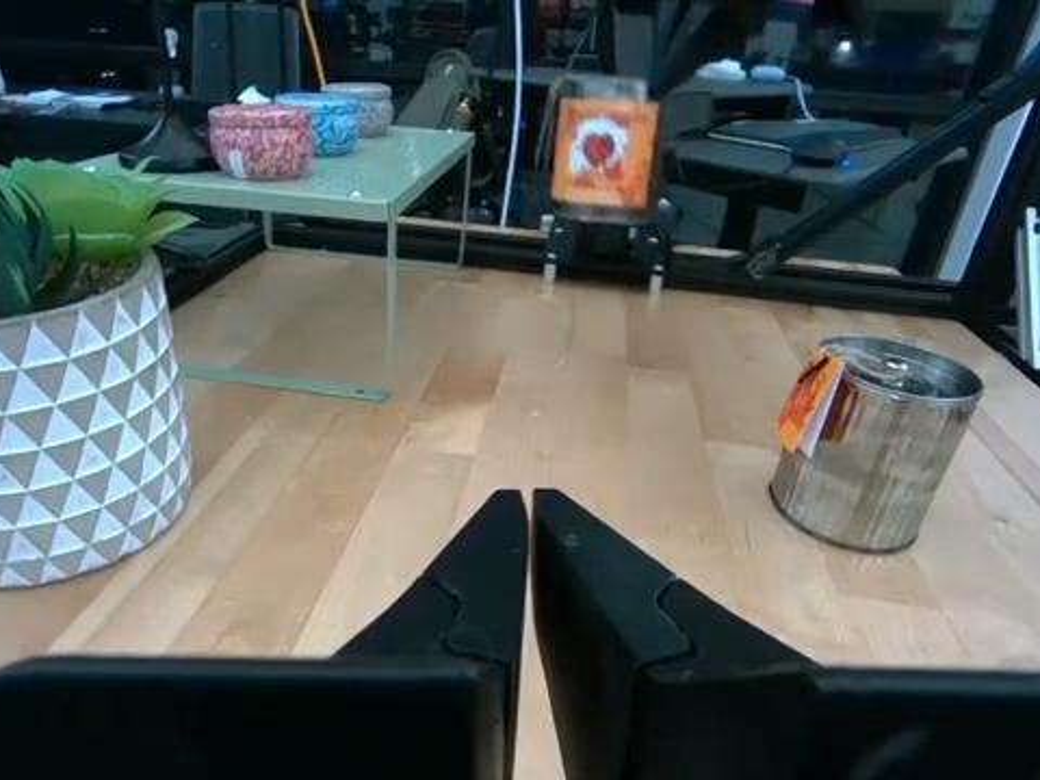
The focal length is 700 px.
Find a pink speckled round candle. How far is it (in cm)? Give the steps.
Pixel: (261, 133)
Endpoints: (211, 141), (310, 141)
Apparent span = 310 - 211 = 99 px
Physical span ≈ 6.1 cm
Distance from the camera = focal length · physical span / apparent span = 700 · 6.1 / 99 = 43.1 cm
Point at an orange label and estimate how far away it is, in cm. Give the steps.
Pixel: (809, 399)
Endpoints: (787, 450), (830, 356)
Apparent span = √((830 - 787)² + (450 - 356)²) = 103 px
Physical span ≈ 5.3 cm
Distance from the camera = focal length · physical span / apparent span = 700 · 5.3 / 103 = 36.0 cm
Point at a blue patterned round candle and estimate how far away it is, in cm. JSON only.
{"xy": [332, 109], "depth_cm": 51.1}
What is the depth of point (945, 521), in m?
0.378
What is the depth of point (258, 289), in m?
0.648
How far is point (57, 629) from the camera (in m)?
0.280
